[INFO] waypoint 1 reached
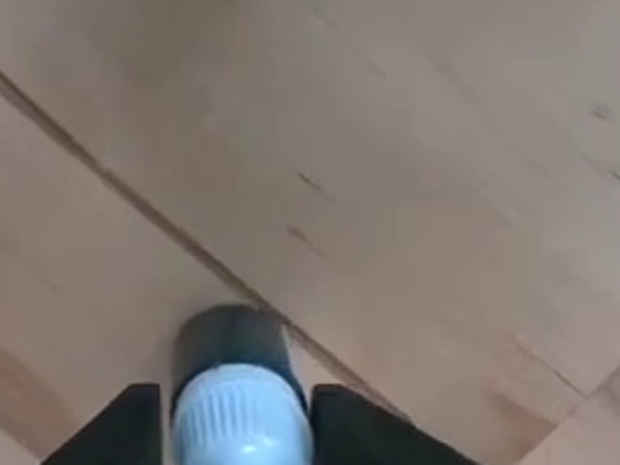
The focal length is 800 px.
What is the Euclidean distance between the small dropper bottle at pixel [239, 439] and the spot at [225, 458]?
0.3 cm

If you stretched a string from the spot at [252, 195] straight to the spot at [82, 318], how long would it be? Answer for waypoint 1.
3.3 cm

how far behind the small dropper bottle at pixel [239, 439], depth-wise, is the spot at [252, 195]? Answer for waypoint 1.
2.8 cm

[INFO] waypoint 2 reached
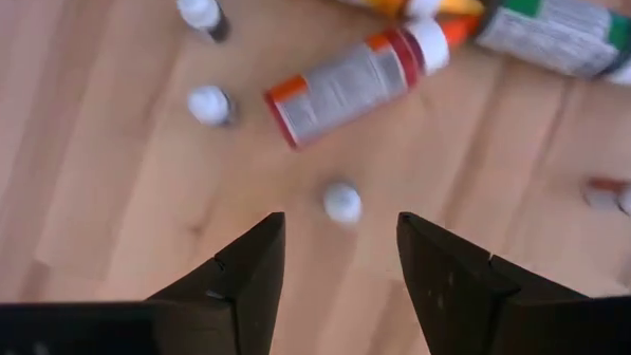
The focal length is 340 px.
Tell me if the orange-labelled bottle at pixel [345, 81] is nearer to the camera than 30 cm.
yes

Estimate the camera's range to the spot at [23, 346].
3.6 cm

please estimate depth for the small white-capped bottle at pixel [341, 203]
20.1 cm

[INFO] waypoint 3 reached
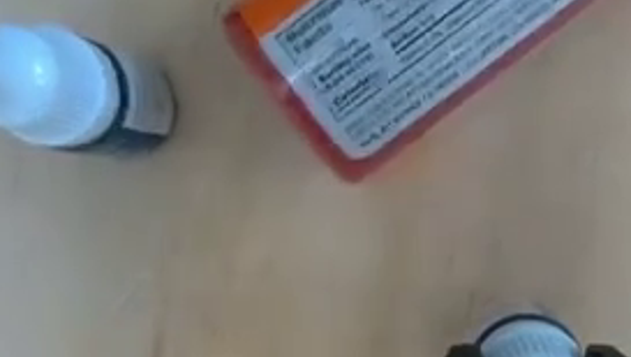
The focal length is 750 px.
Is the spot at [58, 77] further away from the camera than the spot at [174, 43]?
no

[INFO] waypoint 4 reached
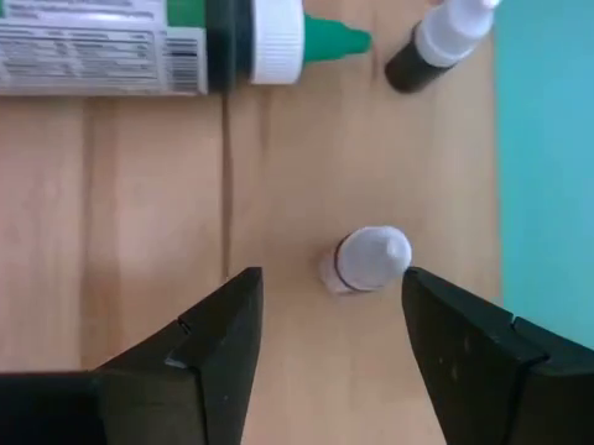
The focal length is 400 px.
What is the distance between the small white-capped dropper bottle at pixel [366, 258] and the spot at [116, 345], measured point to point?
8.3 cm

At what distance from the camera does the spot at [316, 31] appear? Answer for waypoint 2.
19.5 cm

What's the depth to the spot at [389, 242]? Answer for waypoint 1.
12.7 cm

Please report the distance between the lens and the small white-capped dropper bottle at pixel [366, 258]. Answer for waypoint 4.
11.7 cm

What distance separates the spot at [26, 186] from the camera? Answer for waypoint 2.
19.8 cm

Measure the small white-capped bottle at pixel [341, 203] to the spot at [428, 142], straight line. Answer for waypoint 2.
6.3 cm

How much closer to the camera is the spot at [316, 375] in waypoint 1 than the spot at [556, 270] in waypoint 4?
3.3 cm

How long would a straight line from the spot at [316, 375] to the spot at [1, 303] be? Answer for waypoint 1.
5.2 cm

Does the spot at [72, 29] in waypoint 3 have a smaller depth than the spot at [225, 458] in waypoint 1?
no

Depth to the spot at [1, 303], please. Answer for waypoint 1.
12.1 cm

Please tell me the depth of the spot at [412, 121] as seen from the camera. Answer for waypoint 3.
11.8 cm

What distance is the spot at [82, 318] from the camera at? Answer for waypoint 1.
12.3 cm

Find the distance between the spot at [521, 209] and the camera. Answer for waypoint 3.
14.0 cm

